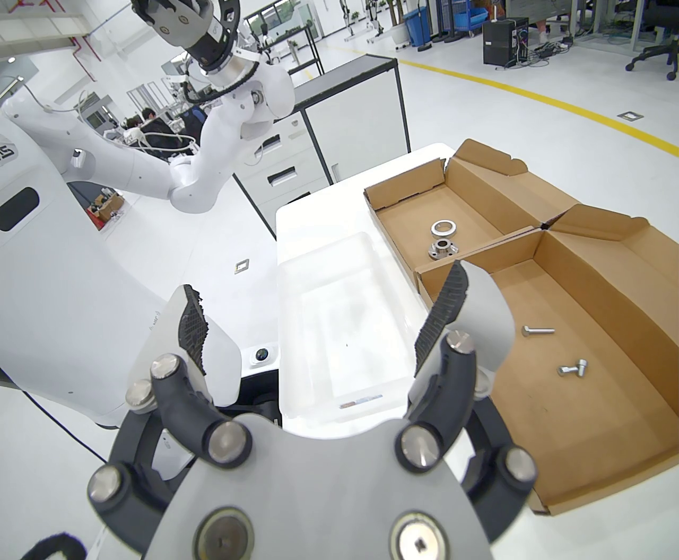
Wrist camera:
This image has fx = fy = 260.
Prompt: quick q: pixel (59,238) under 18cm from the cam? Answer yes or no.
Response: no

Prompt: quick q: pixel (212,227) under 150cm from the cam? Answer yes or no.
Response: no

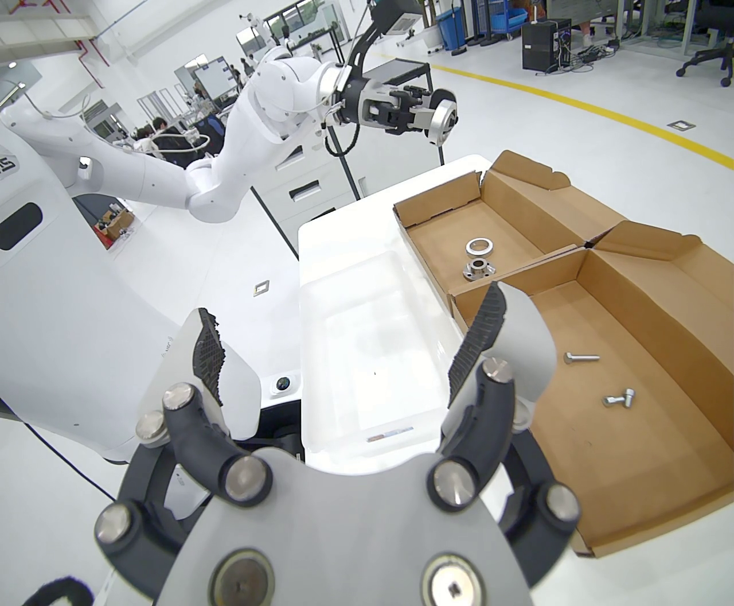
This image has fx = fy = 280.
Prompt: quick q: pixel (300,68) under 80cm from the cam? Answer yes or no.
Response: yes

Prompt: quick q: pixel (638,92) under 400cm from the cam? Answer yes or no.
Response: yes

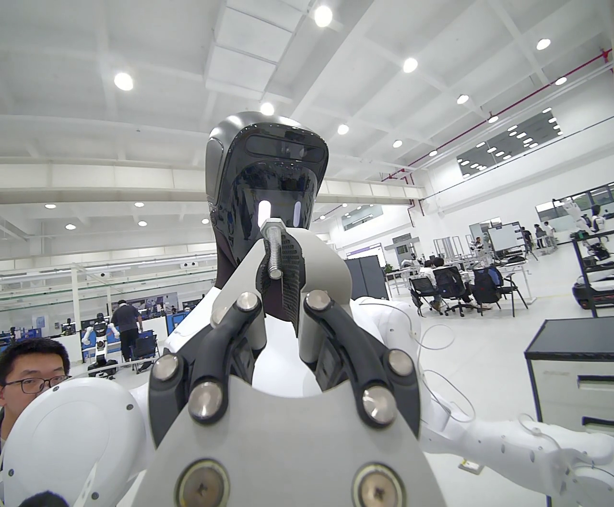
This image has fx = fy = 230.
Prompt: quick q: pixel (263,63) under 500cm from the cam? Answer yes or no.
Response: yes

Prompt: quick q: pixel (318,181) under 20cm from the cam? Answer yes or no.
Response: no

